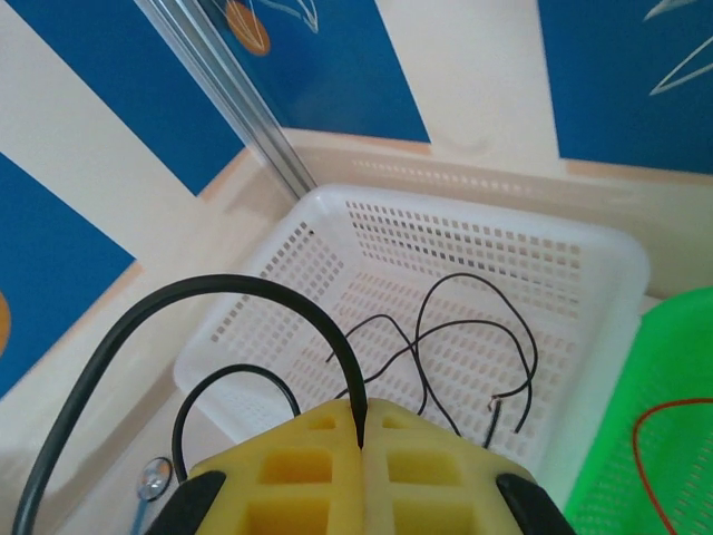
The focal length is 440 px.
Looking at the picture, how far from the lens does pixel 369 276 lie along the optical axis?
1.700 feet

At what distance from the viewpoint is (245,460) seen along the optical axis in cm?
6.7

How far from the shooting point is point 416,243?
1.477 feet

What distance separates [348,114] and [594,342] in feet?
1.07

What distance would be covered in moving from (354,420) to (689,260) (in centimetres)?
36.2

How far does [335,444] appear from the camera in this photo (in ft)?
0.24

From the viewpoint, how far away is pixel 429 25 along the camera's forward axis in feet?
1.03

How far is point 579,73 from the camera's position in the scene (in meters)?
0.27

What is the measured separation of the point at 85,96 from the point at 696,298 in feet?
1.85

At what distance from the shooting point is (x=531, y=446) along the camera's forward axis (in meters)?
0.33

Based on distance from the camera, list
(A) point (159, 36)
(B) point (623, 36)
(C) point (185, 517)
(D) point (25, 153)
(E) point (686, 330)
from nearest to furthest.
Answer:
(C) point (185, 517)
(B) point (623, 36)
(E) point (686, 330)
(D) point (25, 153)
(A) point (159, 36)

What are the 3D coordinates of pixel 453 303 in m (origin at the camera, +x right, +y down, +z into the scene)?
(0.101, 0.037, 0.444)

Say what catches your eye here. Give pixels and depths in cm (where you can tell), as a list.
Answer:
- white perforated plastic basket (501, 217): 35.7 cm
- thin black wire (224, 288)

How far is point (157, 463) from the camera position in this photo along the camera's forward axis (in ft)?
1.60

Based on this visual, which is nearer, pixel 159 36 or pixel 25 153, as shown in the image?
pixel 25 153

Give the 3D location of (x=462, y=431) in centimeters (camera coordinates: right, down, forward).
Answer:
(9.0, 13.7, 36.3)

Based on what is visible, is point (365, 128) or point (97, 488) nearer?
point (365, 128)

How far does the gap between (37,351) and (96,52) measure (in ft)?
1.10
